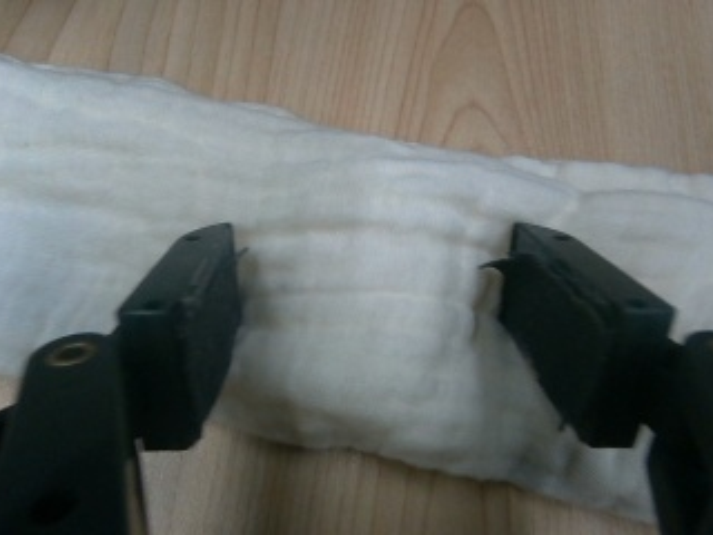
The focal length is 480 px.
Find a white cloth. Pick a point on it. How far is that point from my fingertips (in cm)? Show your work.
Where the fingertips would meet: pixel (382, 295), depth ~ 11.2 cm
White cloth: pixel (45, 168), depth ~ 9.8 cm
Forward = object depth - fingertip depth = 9.8 - 11.2 = -1.4 cm
Right of the fingertips ~ -7.0 cm
Down from the fingertips ~ -2.7 cm
Distance = sqrt(forward**2 + right**2 + down**2) = sqrt((-1.4)**2 + (-7.0)**2 + (-2.7)**2) = 7.6 cm
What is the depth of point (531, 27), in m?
0.14
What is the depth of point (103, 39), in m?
0.13
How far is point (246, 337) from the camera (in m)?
0.09
